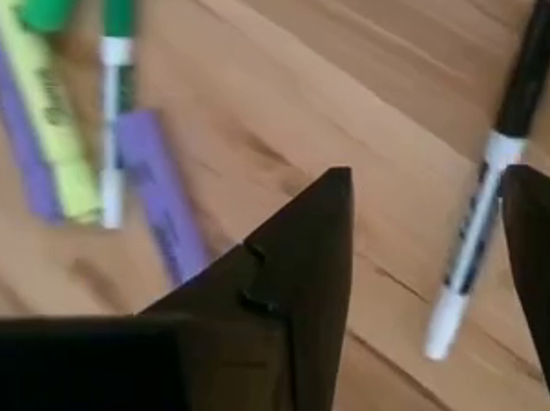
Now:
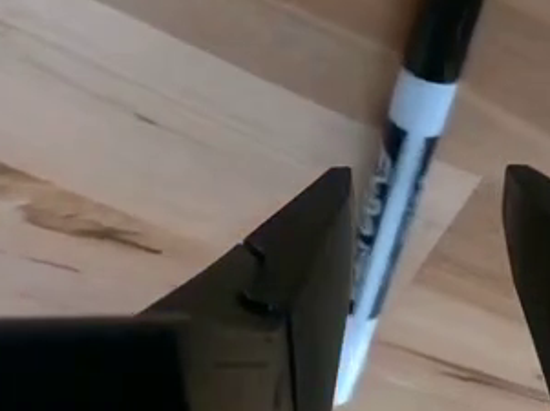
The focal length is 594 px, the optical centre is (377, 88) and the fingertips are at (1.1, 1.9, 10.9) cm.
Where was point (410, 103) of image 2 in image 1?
[493, 148]
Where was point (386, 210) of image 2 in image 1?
[474, 216]
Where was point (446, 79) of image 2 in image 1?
[514, 134]
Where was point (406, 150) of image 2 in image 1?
[488, 176]
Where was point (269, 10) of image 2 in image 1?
[427, 86]
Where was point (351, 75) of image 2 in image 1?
[464, 128]
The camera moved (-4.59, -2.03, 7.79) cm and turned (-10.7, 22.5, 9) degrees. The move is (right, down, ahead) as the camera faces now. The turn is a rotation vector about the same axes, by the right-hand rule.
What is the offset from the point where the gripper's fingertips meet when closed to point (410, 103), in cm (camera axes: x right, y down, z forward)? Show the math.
In image 1: (493, 148)
Lens distortion: small
Corrected for the turn = (493, 148) rotated by (10.7, -22.5, -9) degrees = (256, 35)
Disparity in x = 256 − 410 = -154 px
Pixels from centre = 256 − 377 = -121 px
Depth = (focal length × move right − pixels from centre × move ahead) ÷ disparity = (594 × (-4.59) − (-121) × 7.79) ÷ (-154) = (-2726.46 − (-942.59)) ÷ (-154) = -1783.87 ÷ (-154) = 11.6 cm
Right of the camera = (x − centre x) × depth ÷ focal length = (410 − 377) × 11.6 ÷ 594 = 0.6 cm
Down from the camera = (y − centre y) × depth ÷ focal length = (103 − 88) × 11.6 ÷ 594 = 0.3 cm
From the fingertips = (right, down, depth) − fingertips = (0.6, 0.3, 11.6) − (1.1, 1.9, 10.9) = (-0.5, -1.6, 0.7) cm
Between the fingers? maybe
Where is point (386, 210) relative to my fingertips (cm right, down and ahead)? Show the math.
In image 1: (474, 216)
Lens distortion: small
Corrected for the turn = (474, 216) rotated by (10.7, -22.5, -9) degrees = (248, 105)
Disparity in x = 248 − 386 = -138 px
Pixels from centre = 248 − 377 = -129 px
Depth = (focal length × move right − pixels from centre × move ahead) ÷ disparity = (594 × (-4.59) − (-129) × 7.79) ÷ (-138) = (-2726.46 − (-1004.91)) ÷ (-138) = -1721.55 ÷ (-138) = 12.5 cm
Right of the camera = (x − centre x) × depth ÷ focal length = (386 − 377) × 12.5 ÷ 594 = 0.2 cm
Down from the camera = (y − centre y) × depth ÷ focal length = (210 − 88) × 12.5 ÷ 594 = 2.6 cm
From the fingertips = (right, down, depth) − fingertips = (0.2, 2.6, 12.5) − (1.1, 1.9, 10.9) = (-0.9, 0.7, 1.6) cm
Between the fingers? maybe
